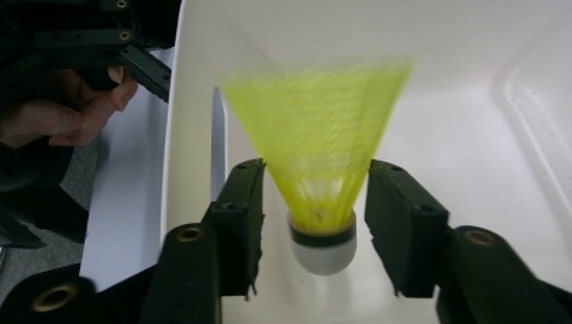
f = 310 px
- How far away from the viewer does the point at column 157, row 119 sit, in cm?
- 30.5 cm
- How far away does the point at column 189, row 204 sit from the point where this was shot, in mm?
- 116 mm
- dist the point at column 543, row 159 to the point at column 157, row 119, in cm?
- 33.5 cm
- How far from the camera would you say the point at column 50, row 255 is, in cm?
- 100.8 cm
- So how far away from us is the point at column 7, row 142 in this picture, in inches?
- 7.3 in
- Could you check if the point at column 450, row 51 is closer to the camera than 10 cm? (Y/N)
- N
